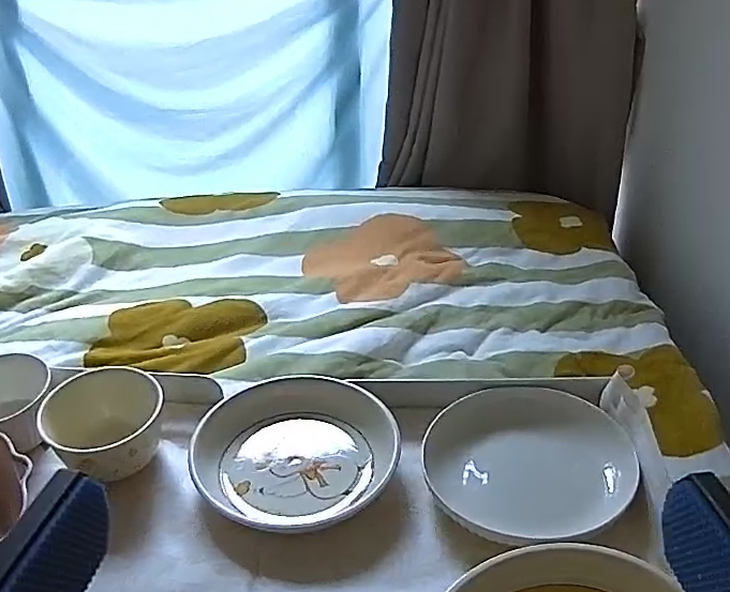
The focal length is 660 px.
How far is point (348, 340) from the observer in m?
0.982

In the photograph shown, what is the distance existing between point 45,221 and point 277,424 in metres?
1.013

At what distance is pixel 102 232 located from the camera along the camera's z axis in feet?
4.143

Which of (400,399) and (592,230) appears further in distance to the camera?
(592,230)

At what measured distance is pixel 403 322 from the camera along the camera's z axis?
3.387 ft

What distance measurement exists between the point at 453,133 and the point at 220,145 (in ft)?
1.996

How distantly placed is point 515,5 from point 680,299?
28.10 inches

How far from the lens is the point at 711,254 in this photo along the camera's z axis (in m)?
1.046

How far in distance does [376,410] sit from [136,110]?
52.58 inches

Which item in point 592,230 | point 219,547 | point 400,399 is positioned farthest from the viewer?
point 592,230

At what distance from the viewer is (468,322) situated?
3.403ft

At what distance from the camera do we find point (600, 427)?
546 millimetres

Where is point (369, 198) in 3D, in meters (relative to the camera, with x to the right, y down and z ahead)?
(0.009, -0.202, 1.357)

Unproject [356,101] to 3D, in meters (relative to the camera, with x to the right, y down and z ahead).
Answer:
(-0.023, -0.493, 1.617)

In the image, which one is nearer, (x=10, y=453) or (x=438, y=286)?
(x=10, y=453)

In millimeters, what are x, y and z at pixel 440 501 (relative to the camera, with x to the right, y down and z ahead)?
(56, 155, 476)

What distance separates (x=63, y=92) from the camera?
1556 millimetres

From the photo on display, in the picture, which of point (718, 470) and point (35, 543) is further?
point (718, 470)

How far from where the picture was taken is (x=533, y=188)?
1.553 metres

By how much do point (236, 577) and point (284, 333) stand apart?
593 millimetres

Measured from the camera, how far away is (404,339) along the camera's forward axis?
1002 mm

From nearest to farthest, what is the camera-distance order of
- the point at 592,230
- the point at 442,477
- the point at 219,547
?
the point at 219,547, the point at 442,477, the point at 592,230

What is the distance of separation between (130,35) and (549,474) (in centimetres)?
147.9
